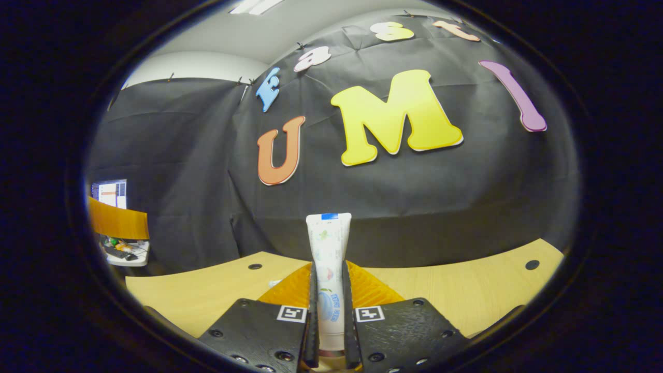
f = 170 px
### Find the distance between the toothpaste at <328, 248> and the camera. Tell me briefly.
The toothpaste at <328, 248> sits about 13.3 cm away.

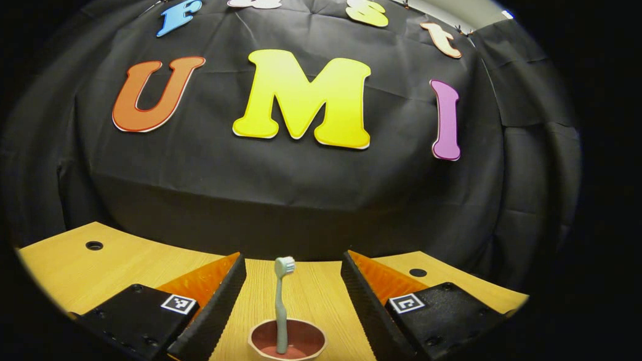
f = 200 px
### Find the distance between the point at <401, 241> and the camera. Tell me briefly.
The point at <401, 241> sits about 48.9 cm away.

